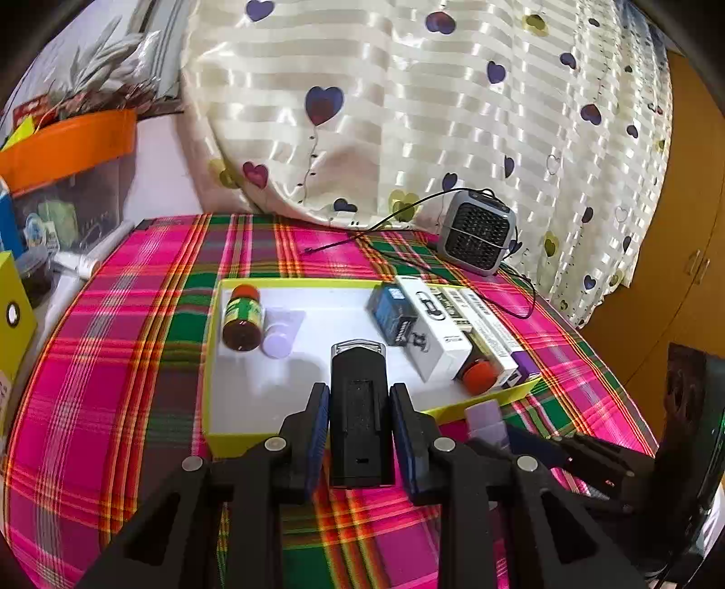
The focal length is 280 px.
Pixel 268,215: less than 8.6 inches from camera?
no
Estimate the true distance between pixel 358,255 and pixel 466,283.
6.9 inches
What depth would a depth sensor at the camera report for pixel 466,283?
16.4 inches
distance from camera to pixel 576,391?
10.4 inches
